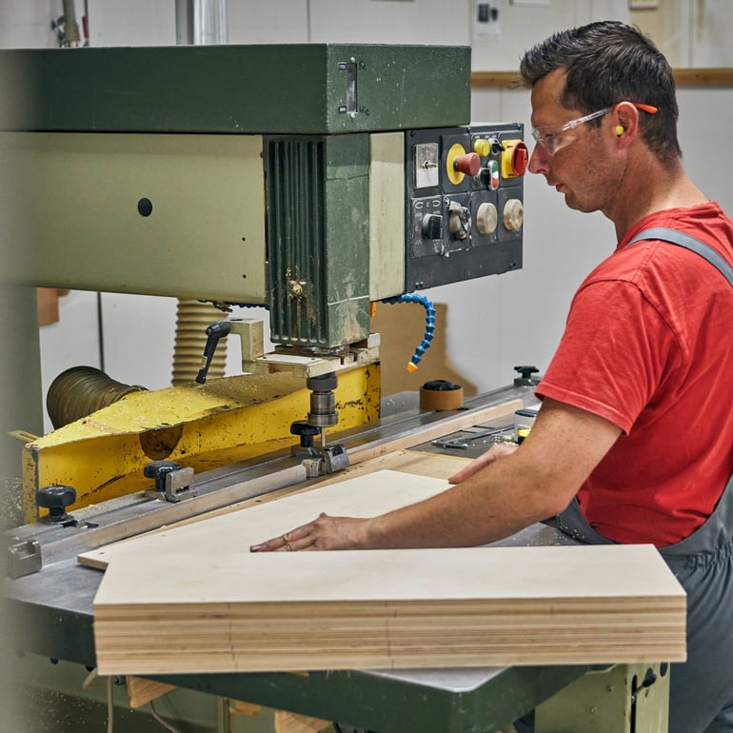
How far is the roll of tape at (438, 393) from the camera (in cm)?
304.6
